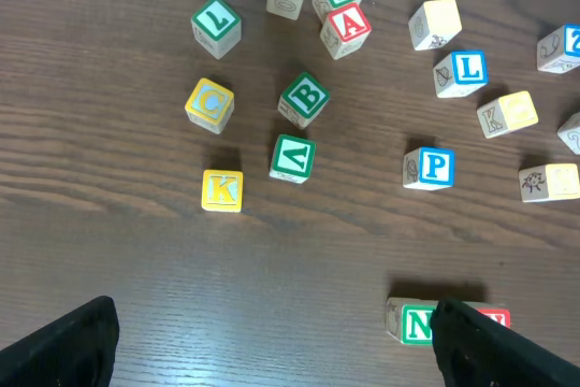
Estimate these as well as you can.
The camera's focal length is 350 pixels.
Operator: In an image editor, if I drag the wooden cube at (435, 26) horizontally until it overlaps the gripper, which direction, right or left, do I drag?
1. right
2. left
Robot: 2.
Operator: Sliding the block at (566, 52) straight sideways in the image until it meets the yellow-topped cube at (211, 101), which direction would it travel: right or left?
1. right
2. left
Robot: 2.
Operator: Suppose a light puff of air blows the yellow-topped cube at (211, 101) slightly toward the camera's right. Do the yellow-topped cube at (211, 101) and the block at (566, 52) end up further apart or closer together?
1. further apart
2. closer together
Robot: 2.
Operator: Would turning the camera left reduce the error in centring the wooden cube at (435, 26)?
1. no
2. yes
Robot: 1.
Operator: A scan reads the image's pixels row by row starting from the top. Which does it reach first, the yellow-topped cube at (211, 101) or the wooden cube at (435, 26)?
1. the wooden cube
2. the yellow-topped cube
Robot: 1.
